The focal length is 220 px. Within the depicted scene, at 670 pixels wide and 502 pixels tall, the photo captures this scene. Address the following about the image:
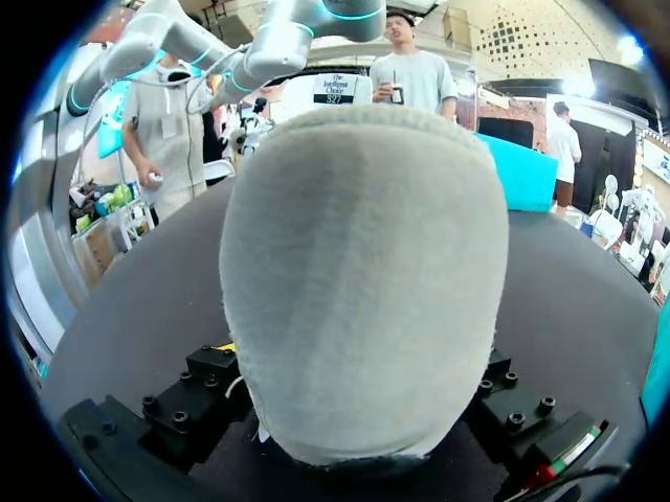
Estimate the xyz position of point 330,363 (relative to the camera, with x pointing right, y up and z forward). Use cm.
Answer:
(-0.4, -2.2, 4.3)

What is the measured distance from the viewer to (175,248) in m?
0.257

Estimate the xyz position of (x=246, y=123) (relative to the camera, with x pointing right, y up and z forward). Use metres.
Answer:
(-1.341, 1.736, 2.253)

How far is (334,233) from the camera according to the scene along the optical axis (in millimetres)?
42

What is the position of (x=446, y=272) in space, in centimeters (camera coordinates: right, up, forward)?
(2.0, -0.3, 4.2)

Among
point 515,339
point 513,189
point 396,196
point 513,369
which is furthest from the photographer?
point 513,189

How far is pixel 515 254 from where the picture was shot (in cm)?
22.0

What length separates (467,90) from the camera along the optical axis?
12.241 ft

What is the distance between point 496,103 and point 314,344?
689.0 cm

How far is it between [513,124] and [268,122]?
615.4 cm

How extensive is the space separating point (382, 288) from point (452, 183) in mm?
26

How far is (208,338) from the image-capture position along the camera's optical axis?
0.132 metres

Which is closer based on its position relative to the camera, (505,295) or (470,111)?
(505,295)

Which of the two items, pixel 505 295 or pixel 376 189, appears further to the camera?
pixel 505 295

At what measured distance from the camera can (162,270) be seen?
207 mm

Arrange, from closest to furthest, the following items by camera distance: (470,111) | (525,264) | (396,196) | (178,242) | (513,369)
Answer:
(396,196) → (513,369) → (525,264) → (178,242) → (470,111)

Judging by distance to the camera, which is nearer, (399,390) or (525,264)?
(399,390)

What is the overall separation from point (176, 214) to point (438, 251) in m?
0.576

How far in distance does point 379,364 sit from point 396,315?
1.1 cm

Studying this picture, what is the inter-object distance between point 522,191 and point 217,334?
542 mm

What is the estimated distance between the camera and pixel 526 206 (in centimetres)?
36.2

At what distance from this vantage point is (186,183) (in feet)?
2.386

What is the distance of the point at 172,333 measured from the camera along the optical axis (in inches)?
5.11
